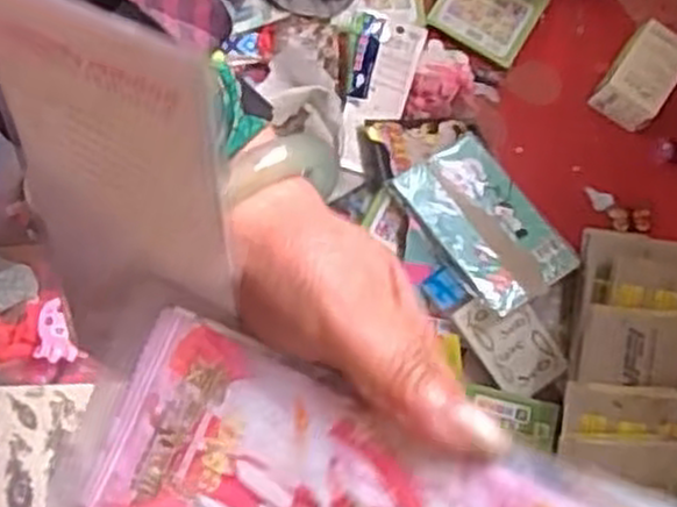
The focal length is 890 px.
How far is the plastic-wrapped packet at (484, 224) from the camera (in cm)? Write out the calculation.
Edges: (425, 157), (545, 296)
Physical size: about 15.2 cm
Apparent size = sqrt((545 - 425)^2 + (296 - 157)^2) = 184 px
Distance = focal length * physical size / apparent size = 890 * 15.2 / 184 = 73.5 cm
